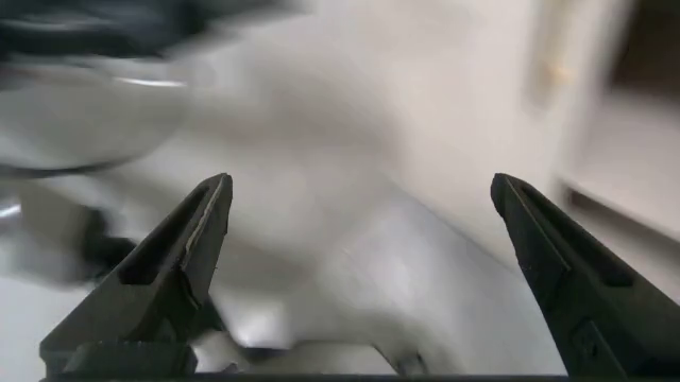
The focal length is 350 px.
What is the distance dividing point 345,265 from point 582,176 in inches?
26.81

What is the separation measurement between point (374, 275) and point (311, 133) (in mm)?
442

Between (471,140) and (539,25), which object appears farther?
(471,140)

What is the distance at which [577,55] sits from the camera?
1.136 feet

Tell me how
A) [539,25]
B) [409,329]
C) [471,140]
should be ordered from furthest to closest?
[409,329] > [471,140] > [539,25]

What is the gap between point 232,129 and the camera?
2.123ft

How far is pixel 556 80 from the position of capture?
1.245ft

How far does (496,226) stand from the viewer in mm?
654

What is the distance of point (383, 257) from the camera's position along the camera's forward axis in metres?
0.979

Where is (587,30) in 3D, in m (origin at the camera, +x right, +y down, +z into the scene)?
(0.235, -0.153, 0.325)

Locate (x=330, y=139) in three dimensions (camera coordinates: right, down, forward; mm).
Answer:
(-15, -116, 783)

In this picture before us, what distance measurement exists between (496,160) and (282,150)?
16.21 inches

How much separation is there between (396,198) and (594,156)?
605mm

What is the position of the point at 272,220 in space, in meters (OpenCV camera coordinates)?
(-0.152, 0.067, 0.811)

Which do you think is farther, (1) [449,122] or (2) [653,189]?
(1) [449,122]

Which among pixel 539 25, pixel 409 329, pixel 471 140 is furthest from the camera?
pixel 409 329

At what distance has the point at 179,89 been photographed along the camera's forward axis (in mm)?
562

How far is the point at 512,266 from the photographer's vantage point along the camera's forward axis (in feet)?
2.315

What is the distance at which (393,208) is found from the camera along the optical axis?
1.036 m

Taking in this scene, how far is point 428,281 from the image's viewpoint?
898 mm

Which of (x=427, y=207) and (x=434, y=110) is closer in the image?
(x=434, y=110)

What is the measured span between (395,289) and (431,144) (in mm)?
430

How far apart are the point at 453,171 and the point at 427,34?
263 mm
